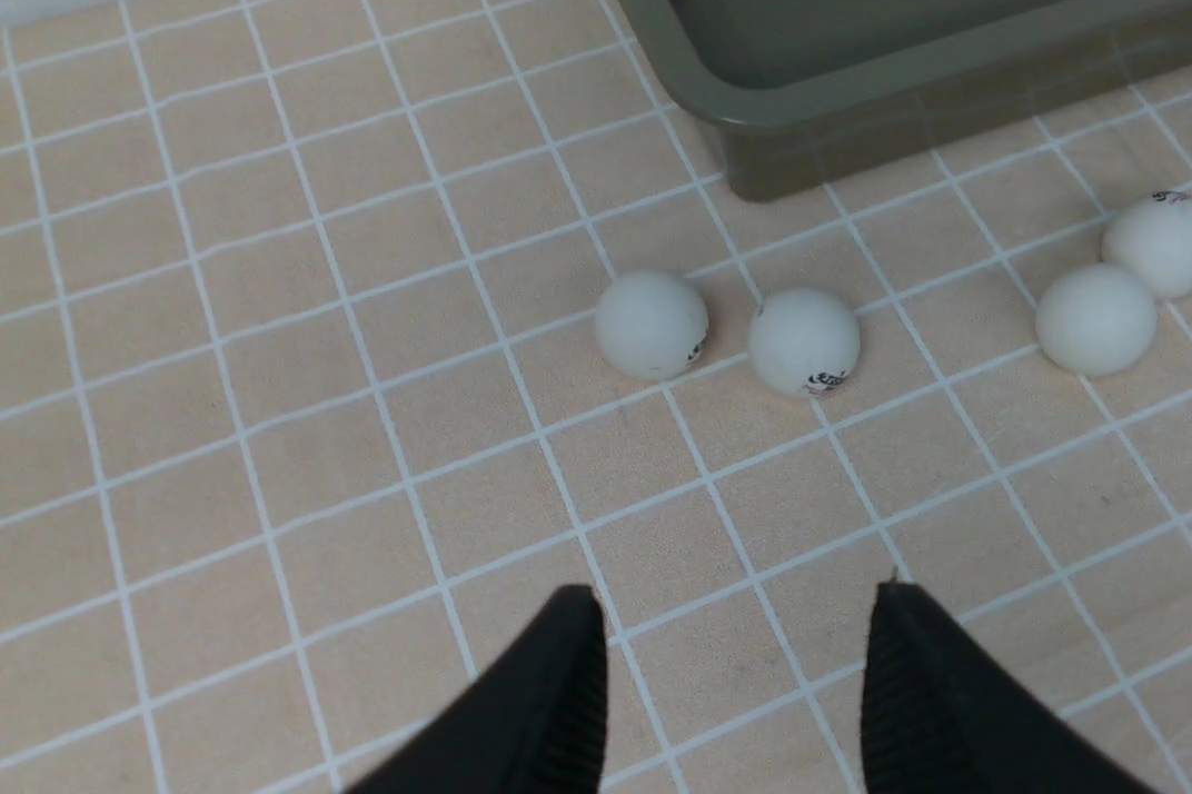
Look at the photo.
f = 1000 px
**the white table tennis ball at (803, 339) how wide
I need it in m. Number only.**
0.038

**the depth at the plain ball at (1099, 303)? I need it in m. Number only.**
0.346

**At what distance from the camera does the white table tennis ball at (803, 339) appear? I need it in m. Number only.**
0.337

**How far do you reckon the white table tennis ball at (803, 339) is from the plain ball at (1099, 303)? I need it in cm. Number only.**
10.4

